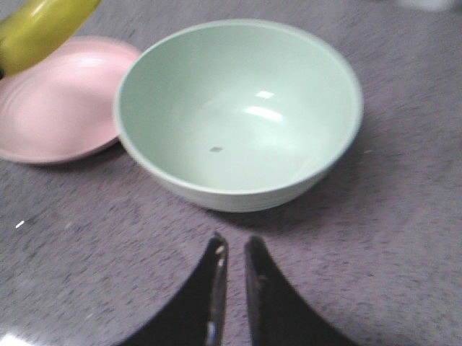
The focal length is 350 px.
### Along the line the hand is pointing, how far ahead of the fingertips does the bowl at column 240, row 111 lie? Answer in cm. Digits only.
27.7

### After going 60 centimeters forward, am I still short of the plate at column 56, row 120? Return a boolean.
False

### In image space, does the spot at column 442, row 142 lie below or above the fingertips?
Above

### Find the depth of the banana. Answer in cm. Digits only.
26.6

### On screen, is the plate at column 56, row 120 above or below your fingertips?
Above

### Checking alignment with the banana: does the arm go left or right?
left

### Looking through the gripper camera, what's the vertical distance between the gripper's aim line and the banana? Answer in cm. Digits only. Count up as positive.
7.6

